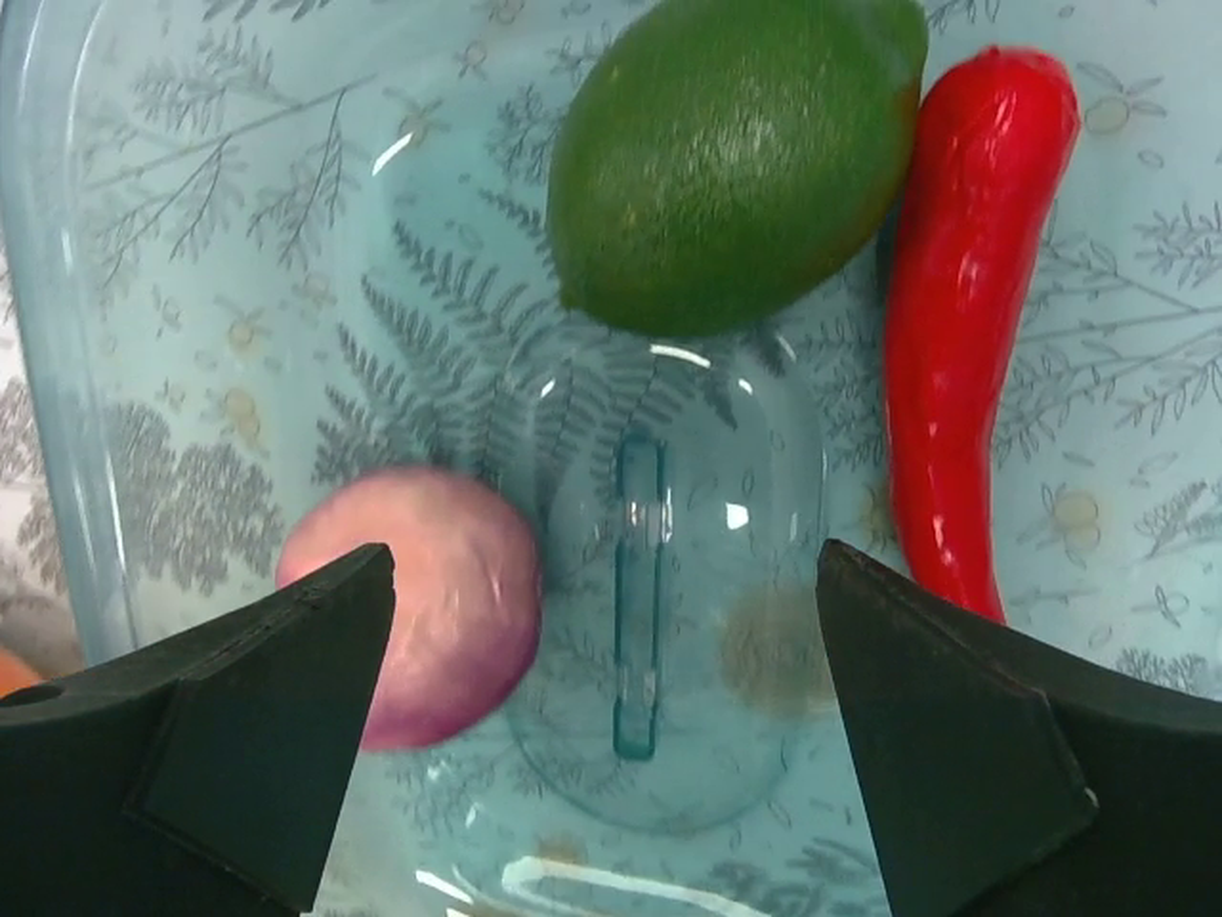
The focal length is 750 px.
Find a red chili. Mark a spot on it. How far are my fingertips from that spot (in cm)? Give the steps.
Where the fingertips would meet: at (604, 563), depth ~ 14.9 cm
Red chili: at (999, 125), depth ~ 14.5 cm
Ahead = object depth - fingertip depth = 14.5 - 14.9 = -0.4 cm
Right of the fingertips ~ 7.7 cm
Down from the fingertips ~ -8.6 cm
Total distance = sqrt(ahead**2 + right**2 + down**2) = sqrt((-0.4)**2 + 7.7**2 + (-8.6)**2) = 11.6 cm
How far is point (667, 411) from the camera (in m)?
0.215
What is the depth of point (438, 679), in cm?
18.1
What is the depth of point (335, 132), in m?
0.216
